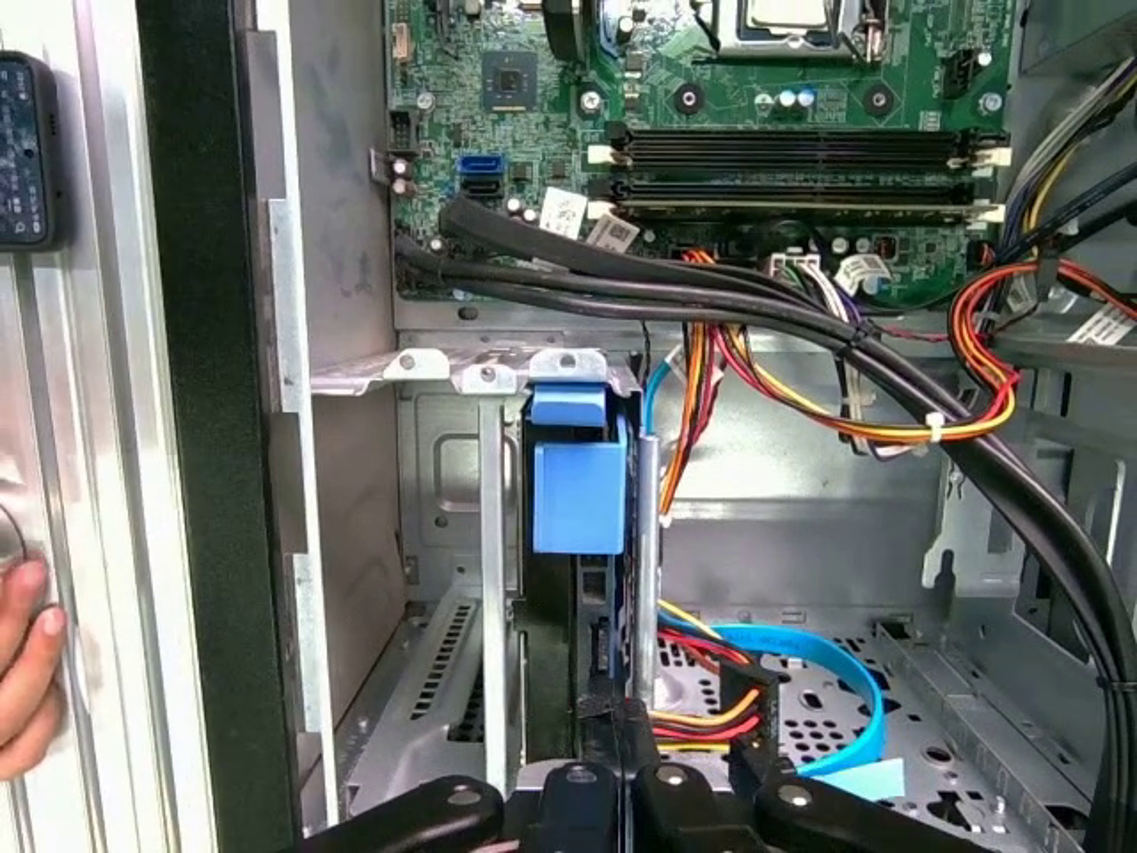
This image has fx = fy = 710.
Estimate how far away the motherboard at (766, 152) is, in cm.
26.8
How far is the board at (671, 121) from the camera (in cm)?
27.9
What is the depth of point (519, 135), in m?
0.280
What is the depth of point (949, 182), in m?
0.275
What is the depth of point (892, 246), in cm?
27.9
